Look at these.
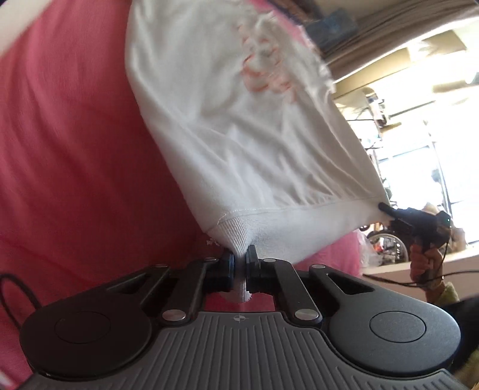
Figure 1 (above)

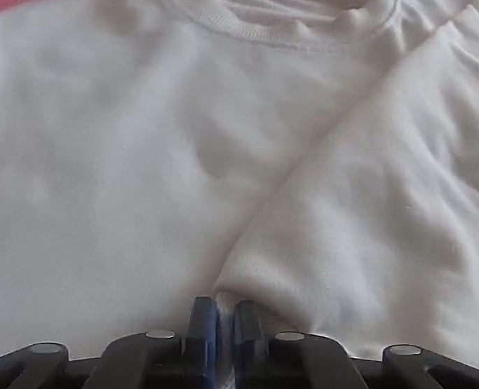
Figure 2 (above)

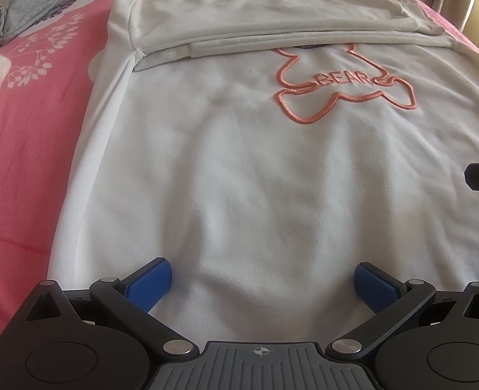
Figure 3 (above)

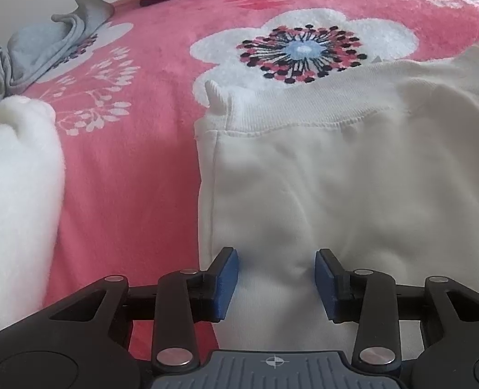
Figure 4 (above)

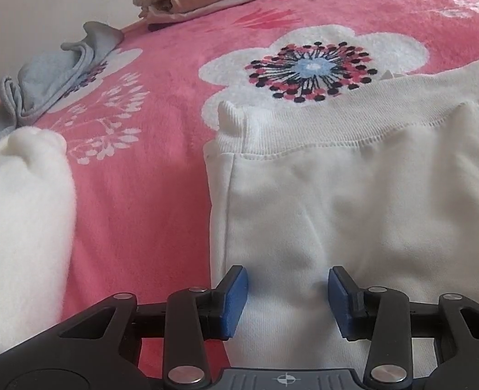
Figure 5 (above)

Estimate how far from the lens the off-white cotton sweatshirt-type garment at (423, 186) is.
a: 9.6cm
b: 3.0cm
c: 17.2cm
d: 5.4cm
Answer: c
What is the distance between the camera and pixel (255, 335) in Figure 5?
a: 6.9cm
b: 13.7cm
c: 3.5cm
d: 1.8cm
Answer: b
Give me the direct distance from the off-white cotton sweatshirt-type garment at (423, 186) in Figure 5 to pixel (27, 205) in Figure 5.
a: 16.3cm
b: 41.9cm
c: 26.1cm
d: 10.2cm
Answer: c
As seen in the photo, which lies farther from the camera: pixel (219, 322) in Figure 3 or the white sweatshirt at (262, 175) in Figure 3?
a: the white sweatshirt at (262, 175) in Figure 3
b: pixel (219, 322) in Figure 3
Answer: a
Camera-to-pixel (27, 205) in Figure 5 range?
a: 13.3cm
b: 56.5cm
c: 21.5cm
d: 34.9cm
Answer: c
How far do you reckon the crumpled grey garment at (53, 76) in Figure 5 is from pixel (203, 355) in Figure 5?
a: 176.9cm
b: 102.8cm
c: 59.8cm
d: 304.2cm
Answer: c
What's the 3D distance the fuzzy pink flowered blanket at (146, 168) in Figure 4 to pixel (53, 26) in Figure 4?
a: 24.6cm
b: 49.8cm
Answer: b
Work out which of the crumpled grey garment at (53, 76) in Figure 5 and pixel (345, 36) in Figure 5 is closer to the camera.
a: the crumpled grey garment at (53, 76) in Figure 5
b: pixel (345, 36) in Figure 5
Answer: b
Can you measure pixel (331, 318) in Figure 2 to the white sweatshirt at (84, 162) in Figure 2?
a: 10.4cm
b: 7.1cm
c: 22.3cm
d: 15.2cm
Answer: a
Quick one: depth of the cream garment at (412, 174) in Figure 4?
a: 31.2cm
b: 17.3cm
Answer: b
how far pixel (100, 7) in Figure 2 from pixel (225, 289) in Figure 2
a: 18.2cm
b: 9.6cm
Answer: a
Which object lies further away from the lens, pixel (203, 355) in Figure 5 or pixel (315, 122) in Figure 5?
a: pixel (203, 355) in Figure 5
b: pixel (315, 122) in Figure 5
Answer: b
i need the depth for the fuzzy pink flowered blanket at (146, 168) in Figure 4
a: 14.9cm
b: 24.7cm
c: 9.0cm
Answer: b
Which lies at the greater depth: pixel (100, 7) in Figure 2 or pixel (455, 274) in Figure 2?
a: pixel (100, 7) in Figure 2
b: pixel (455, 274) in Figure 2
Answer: a
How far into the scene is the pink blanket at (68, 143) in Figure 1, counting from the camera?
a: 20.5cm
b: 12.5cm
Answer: b
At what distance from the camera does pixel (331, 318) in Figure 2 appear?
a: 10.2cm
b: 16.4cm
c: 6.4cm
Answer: b
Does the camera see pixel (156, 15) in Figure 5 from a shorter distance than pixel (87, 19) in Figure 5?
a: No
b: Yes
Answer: b
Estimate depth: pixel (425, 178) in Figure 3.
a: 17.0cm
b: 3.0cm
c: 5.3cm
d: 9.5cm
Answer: a
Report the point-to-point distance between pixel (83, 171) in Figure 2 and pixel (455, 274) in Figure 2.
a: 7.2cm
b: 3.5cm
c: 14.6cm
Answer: c
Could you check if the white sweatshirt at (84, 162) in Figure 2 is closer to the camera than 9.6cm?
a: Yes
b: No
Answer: b
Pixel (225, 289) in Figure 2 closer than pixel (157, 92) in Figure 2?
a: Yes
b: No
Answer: a
